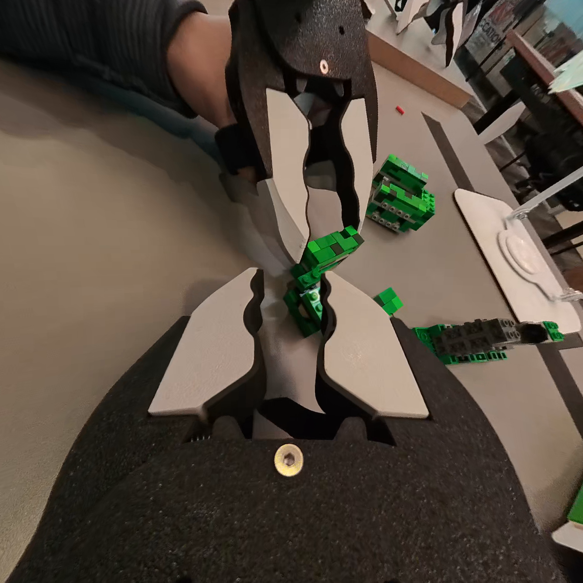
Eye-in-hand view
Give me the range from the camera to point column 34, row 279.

12.1cm.

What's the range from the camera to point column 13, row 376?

10.4cm.

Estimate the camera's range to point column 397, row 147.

34.6cm.

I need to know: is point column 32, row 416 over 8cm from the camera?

Yes.

